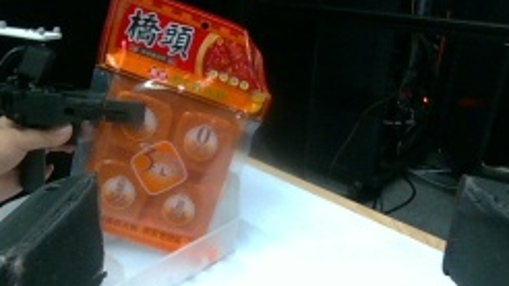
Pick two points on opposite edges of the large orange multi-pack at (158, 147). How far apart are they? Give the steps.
Physical size ~ 25.3 cm
Edge pixels: (129, 236), (203, 14)
Apparent size = sqrt((203 - 129)**2 + (236 - 14)**2) = 234 px
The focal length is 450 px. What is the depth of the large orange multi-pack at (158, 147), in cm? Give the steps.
Distance = focal length * physical size / apparent size = 450 * 25.3 / 234 = 48.7 cm
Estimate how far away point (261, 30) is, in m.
1.675
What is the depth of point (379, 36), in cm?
151.8
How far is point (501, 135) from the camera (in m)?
1.915
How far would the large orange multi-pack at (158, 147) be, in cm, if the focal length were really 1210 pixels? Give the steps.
Distance = focal length * physical size / apparent size = 1210 * 25.3 / 234 = 130.8 cm
